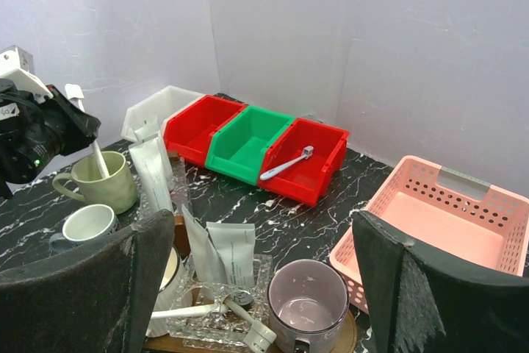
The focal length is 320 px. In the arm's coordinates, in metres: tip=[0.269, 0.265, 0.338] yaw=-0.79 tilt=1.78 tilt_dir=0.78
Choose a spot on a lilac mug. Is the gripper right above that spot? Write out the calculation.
Lilac mug: pixel (306, 292)
Spot straight below the gripper: below the picture
Gap right in the picture ≈ 0.041 m
Gap up in the picture ≈ 0.123 m
Picture right, in the arm's axes = (cos(yaw), sin(yaw)) = (cos(-0.79), sin(-0.79)) = (0.704, -0.710)
Picture up, in the arm's axes = (-sin(yaw), cos(yaw)) = (0.710, 0.704)
Move = gap right × picture right + gap up × picture up = 0.041 × (0.704, -0.710) + 0.123 × (0.710, 0.704) = (0.116, 0.057) m
Target = tip + move = (0.269, 0.265) + (0.116, 0.057) = (0.385, 0.322) m
Distance to move = √(0.116² + 0.057²) = 0.129 m
Lined up (within 0.02 m)? 0.129 ≥ 0.02, so no
